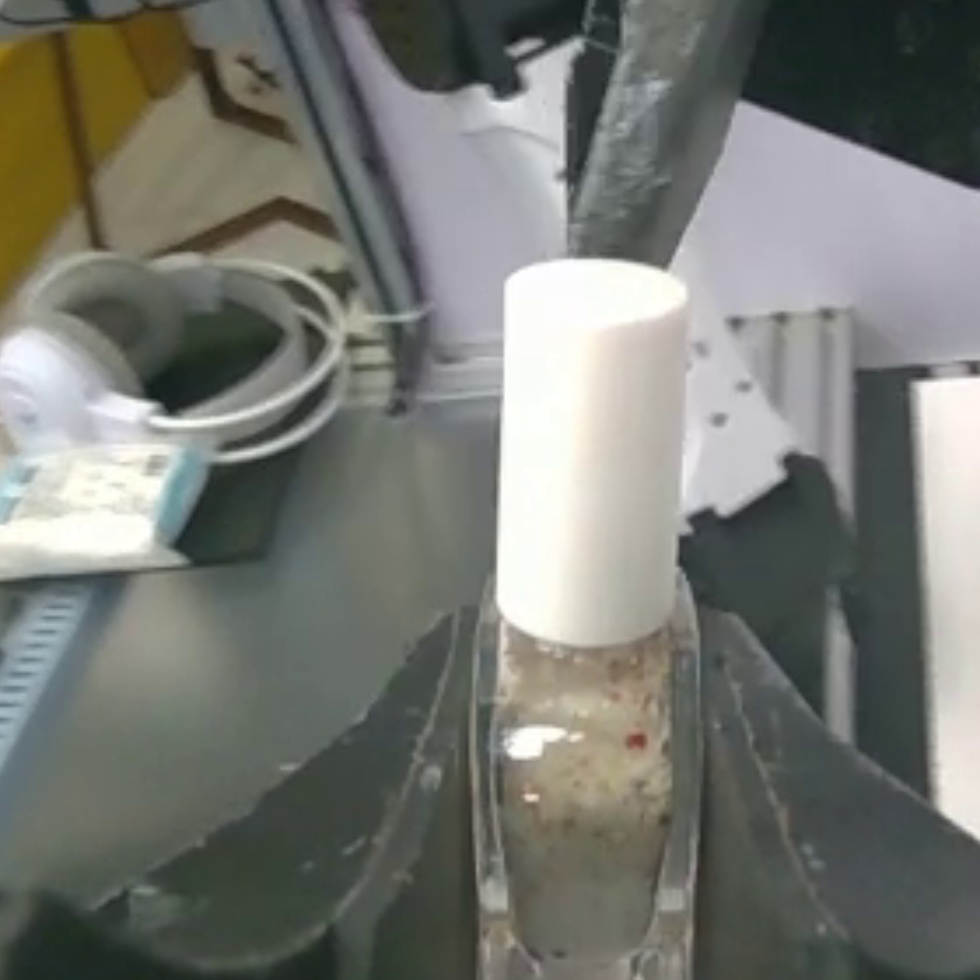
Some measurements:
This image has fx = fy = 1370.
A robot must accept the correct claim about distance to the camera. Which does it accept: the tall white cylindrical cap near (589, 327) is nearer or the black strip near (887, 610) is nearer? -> The tall white cylindrical cap is nearer.
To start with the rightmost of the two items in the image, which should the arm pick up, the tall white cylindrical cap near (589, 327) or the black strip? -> The black strip.
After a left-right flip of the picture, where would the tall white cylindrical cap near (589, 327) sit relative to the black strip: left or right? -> Right.
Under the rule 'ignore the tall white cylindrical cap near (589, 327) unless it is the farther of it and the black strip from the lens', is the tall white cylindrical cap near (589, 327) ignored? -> Yes.
